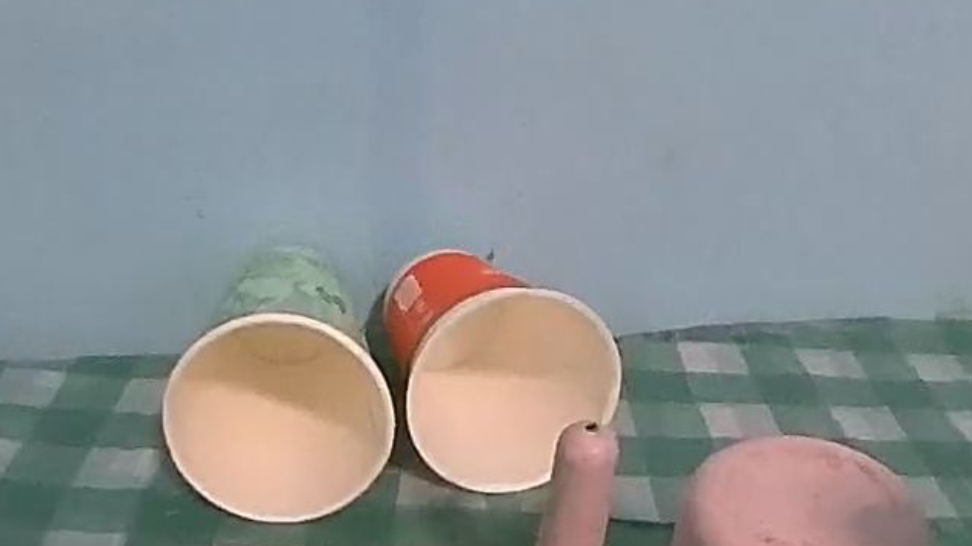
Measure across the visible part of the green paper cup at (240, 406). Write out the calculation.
Real span: about 8.8 cm
Endpoints: (165, 440), (366, 350)
Span in the image = sqrt((366 - 165)^2 + (440 - 350)^2) = 220 px
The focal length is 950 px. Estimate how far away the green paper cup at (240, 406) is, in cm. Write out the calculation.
Distance from the camera = focal length * real span / span in the image = 950 * 8.8 / 220 = 38.0 cm
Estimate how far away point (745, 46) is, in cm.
44.5
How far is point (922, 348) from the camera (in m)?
0.506
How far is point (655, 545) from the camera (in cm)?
36.4
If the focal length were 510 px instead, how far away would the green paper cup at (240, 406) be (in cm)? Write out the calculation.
Distance from the camera = focal length * real span / span in the image = 510 * 8.8 / 220 = 20.4 cm
